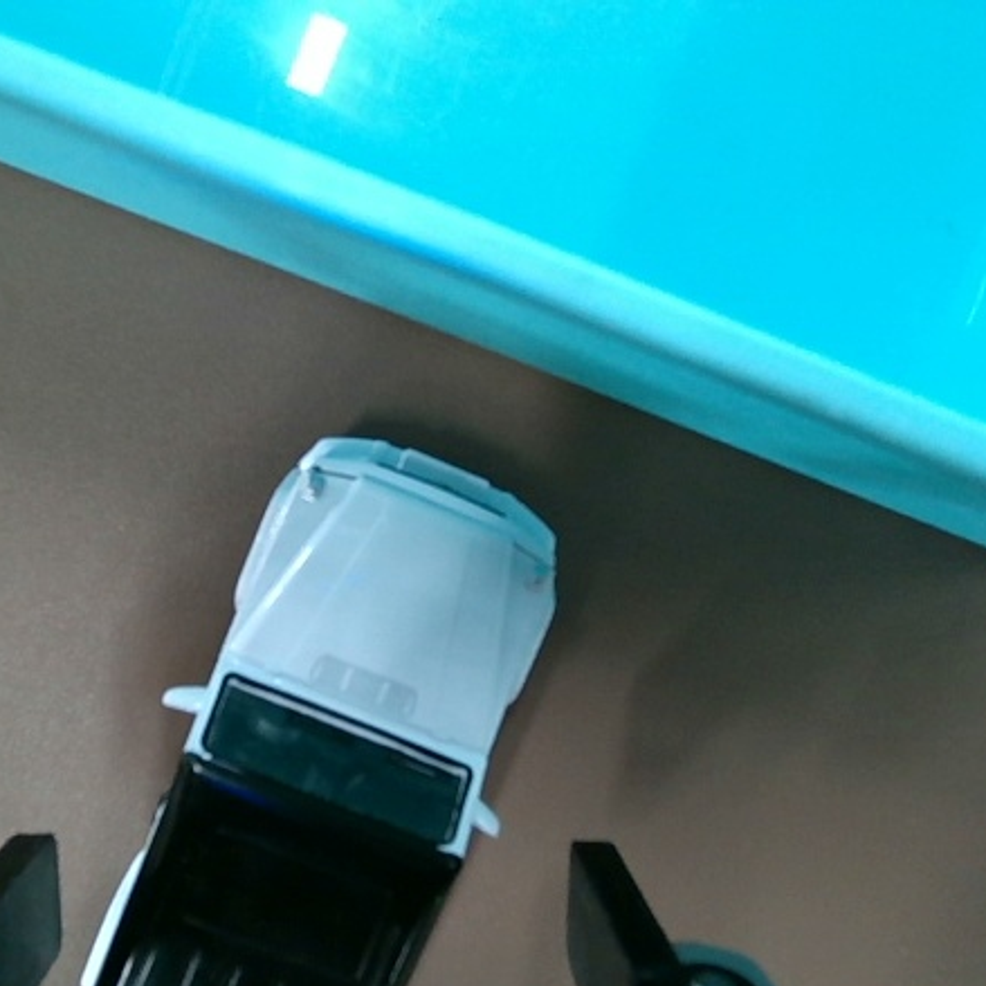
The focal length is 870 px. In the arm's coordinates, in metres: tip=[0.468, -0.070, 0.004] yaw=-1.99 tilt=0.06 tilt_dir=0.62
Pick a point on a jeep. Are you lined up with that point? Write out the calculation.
Jeep: pixel (351, 744)
Where the gripper would land: (320, 859)
Error right in the image ≈ 0.009 m
Error up in the image ≈ 0.031 m
Image right, in the arm's axes = (cos(yaw), sin(yaw)) = (cos(-1.99), sin(-1.99)) = (-0.407, -0.913)
Image up, in the arm's axes = (-sin(yaw), cos(yaw)) = (0.913, -0.407)
Move = error right × image right + error up × image up = 0.009 × (-0.407, -0.913) + 0.031 × (0.913, -0.407) = (0.025, -0.021) m
New position = tip + move = (0.468, -0.070) + (0.025, -0.021) = (0.493, -0.091) m
Length of the move = √(0.025² + (-0.021)²) = 0.033 m
Lined up (within 0.02 m)? 0.033 ≥ 0.02, so no
